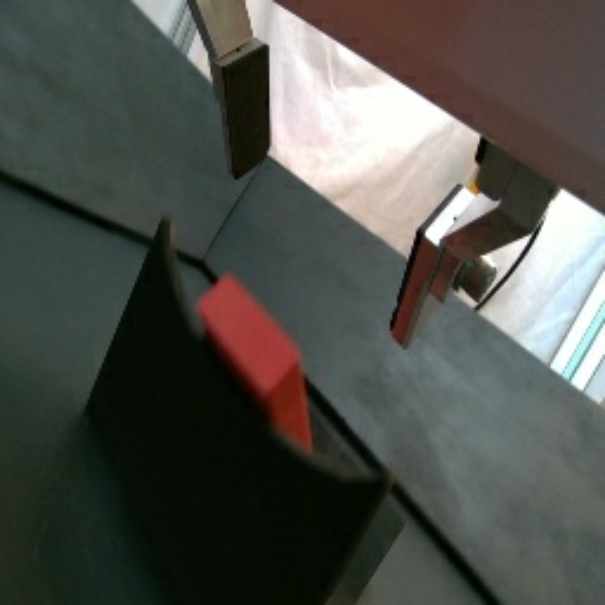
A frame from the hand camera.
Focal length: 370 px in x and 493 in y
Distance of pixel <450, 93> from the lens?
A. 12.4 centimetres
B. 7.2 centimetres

B. 7.2 centimetres

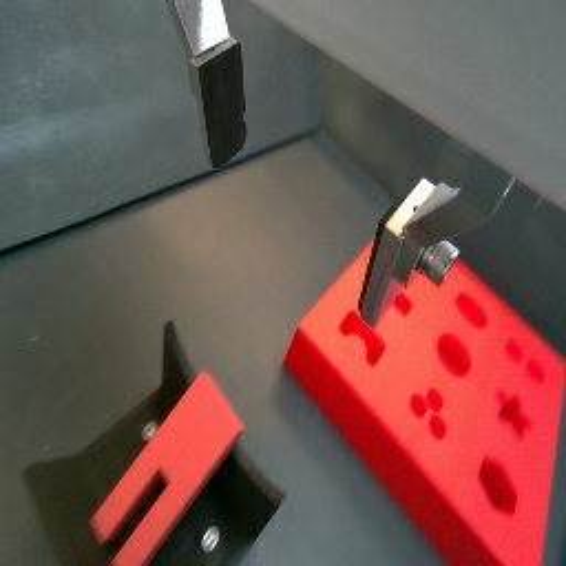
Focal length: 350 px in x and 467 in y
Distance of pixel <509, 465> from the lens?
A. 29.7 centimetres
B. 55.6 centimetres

A. 29.7 centimetres

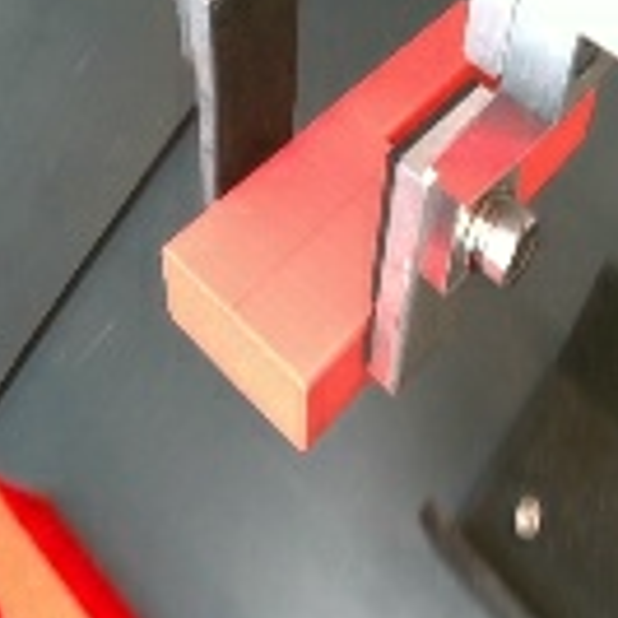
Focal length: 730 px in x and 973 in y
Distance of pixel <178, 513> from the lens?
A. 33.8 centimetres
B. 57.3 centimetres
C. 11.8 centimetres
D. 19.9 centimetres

A. 33.8 centimetres

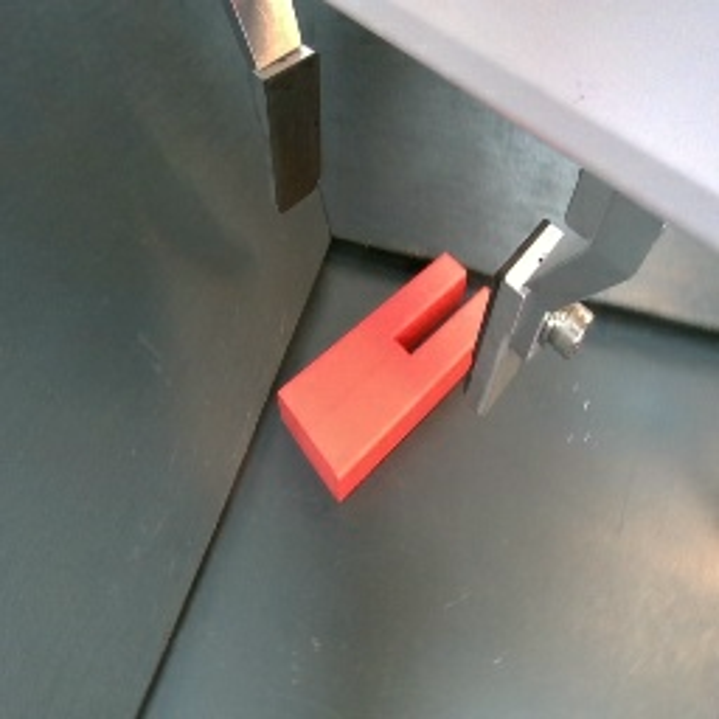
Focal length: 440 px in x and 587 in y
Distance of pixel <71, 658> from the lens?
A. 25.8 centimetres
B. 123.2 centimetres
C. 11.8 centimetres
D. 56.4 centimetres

C. 11.8 centimetres

